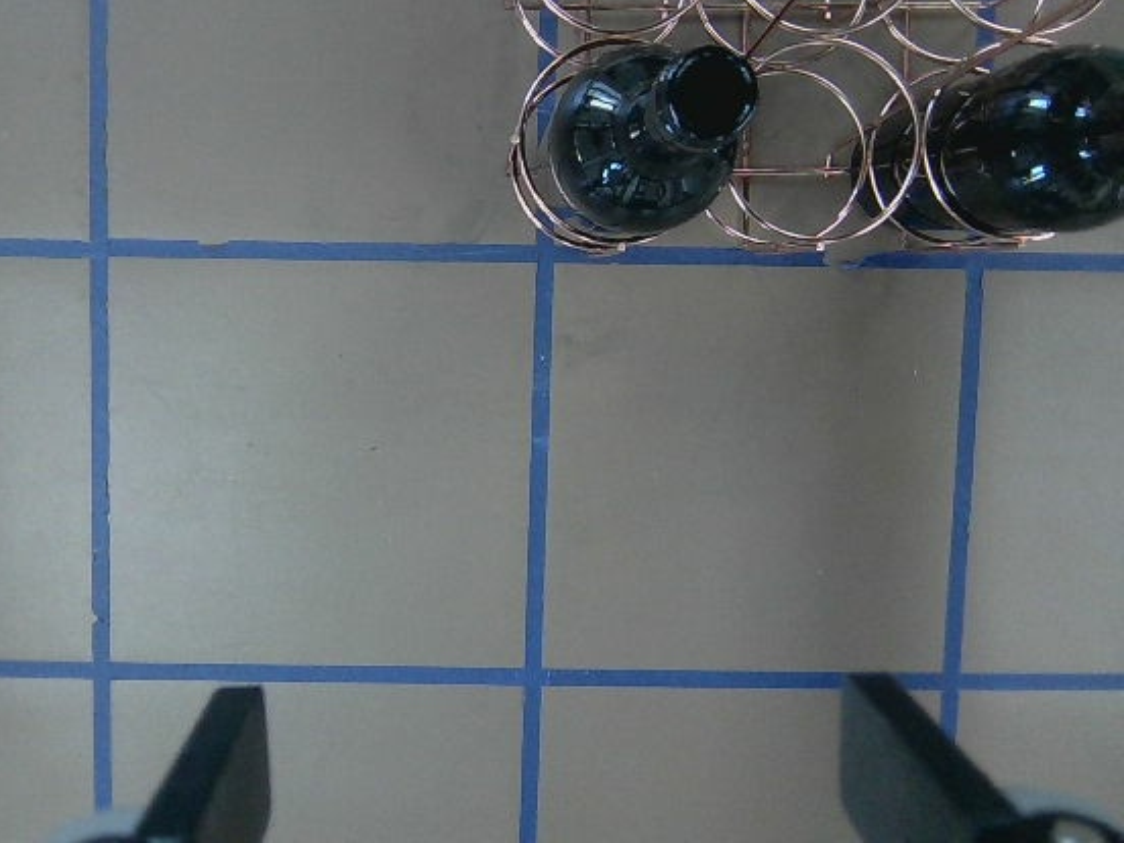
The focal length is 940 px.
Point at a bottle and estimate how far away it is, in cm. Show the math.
Position in the image: (646, 172)
Opposite edges: (648, 233), (654, 46)
Apparent size = sqrt((654 - 648)^2 + (233 - 46)^2) = 187 px
Actual size ≈ 6.9 cm
Distance = focal length * actual size / apparent size = 940 * 6.9 / 187 = 34.7 cm
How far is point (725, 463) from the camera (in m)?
0.53
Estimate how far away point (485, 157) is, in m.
0.51
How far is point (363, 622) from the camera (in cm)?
53.4
